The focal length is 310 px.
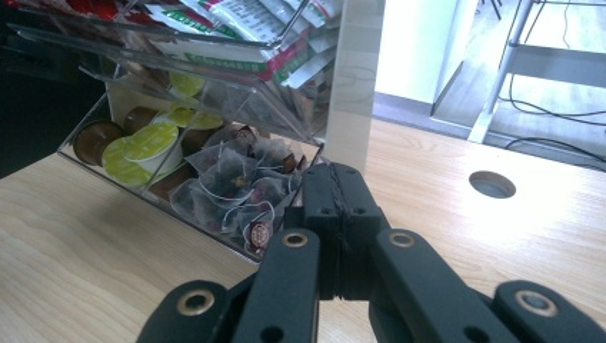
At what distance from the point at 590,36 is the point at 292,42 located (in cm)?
314.3

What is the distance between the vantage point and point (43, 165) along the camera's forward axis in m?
0.424

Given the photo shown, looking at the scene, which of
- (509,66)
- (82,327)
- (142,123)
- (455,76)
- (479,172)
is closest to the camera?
(82,327)

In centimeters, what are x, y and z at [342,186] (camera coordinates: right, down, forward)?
(1.2, 0.5, 9.6)

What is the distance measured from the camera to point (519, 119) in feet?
5.531

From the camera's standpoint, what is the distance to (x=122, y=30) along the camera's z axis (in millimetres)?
206

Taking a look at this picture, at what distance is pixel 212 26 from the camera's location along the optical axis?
0.187 metres

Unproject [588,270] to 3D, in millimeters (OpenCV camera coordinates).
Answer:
(252, 88, 272)

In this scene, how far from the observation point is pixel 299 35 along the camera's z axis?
0.176 meters

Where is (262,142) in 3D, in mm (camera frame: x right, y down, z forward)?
(-39, -28, 299)

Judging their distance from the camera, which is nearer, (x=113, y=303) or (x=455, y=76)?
(x=113, y=303)

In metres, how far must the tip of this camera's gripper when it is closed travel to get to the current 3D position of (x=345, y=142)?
0.143

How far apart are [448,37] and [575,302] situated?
61.56 inches

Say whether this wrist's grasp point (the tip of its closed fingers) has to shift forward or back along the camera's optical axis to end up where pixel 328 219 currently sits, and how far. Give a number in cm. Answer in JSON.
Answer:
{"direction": "back", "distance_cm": 3.1}

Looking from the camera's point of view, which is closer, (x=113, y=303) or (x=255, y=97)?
(x=255, y=97)

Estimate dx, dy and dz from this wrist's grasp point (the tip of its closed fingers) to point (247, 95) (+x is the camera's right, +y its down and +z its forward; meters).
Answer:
(-0.046, -0.058, 0.098)

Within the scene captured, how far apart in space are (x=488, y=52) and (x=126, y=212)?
2951mm

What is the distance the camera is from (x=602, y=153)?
1.448m

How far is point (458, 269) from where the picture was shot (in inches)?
10.96

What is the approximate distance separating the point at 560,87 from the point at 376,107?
120.6 centimetres

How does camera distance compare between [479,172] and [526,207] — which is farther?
[479,172]

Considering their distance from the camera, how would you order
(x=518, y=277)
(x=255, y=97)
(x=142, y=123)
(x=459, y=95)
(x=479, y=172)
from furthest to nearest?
(x=459, y=95) → (x=479, y=172) → (x=142, y=123) → (x=518, y=277) → (x=255, y=97)

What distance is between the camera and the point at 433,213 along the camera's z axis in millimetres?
332

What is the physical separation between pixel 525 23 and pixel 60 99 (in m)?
1.933

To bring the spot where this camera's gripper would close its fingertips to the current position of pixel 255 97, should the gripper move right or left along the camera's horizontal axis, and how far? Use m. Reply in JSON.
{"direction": "left", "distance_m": 0.040}

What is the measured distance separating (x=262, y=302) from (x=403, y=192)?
1.089 ft

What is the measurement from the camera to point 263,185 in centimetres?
25.6
